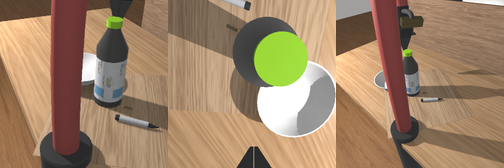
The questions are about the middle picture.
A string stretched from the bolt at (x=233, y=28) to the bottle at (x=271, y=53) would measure 18.5 centimetres.
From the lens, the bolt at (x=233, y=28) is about 24.2 centimetres away.
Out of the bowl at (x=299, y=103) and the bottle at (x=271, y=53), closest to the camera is the bottle.
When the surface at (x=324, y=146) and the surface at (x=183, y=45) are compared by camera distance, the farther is the surface at (x=324, y=146).
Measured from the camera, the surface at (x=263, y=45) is 7.6 centimetres away.
